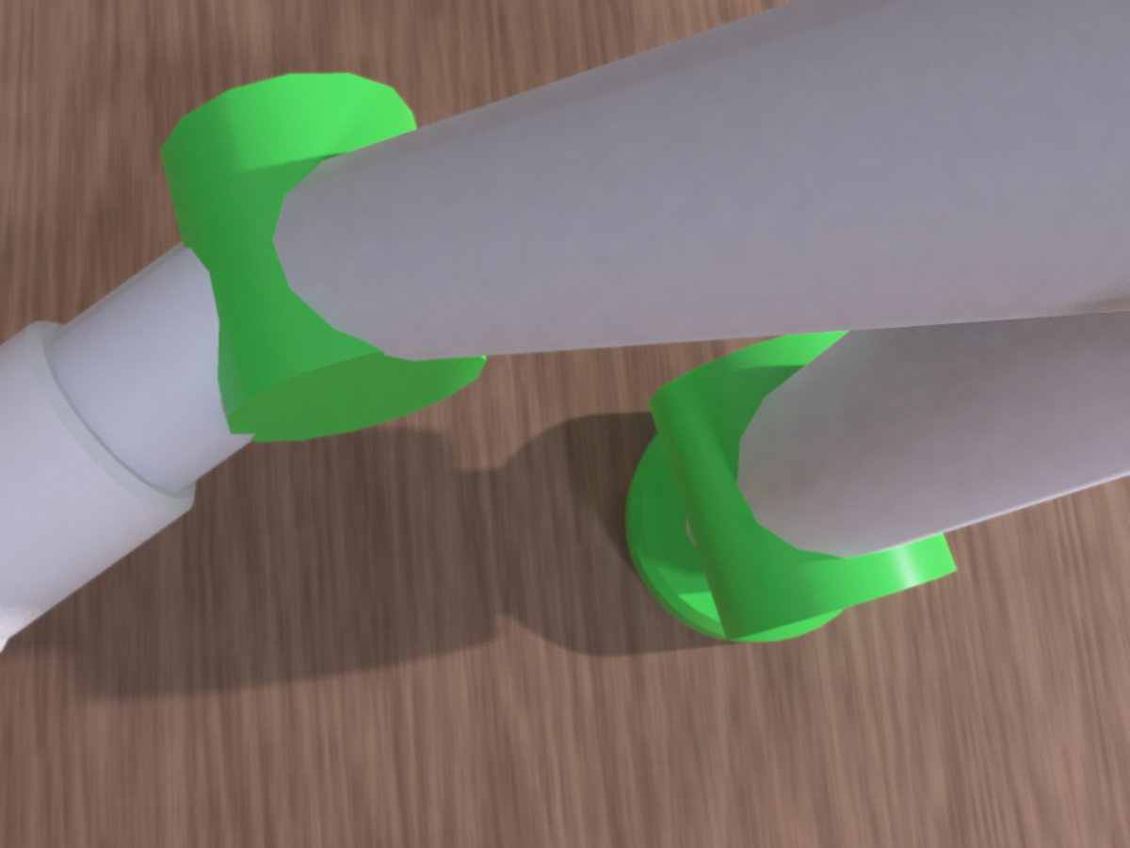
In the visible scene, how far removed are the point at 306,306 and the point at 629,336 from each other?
0.317ft

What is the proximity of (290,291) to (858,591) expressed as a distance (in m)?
0.17

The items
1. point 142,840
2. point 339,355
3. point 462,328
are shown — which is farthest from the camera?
point 142,840

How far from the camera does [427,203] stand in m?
0.23

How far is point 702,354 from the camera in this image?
456mm

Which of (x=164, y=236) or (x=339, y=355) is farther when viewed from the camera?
(x=164, y=236)

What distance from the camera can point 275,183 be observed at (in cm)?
27.7

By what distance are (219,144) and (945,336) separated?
18.6cm

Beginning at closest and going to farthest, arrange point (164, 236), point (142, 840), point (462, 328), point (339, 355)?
point (462, 328) → point (339, 355) → point (142, 840) → point (164, 236)

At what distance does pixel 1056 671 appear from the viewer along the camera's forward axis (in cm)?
43.1

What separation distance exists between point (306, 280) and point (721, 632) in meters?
0.21

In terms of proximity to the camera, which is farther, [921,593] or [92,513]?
[921,593]

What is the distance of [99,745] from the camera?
1.384ft

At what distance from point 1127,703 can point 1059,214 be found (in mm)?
359

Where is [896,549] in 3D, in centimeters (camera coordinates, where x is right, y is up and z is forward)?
(9.3, -3.5, 30.7)

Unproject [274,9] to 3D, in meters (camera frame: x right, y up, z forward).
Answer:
(-0.129, 0.183, 0.487)

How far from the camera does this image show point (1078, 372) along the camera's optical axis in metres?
0.17

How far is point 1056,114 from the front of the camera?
132 millimetres

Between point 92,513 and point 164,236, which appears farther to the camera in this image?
point 164,236

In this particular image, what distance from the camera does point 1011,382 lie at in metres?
0.19

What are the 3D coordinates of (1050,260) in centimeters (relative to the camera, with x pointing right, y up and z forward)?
(6.3, 2.1, 14.3)

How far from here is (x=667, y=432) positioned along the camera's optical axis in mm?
340

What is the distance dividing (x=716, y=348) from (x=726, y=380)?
140 millimetres
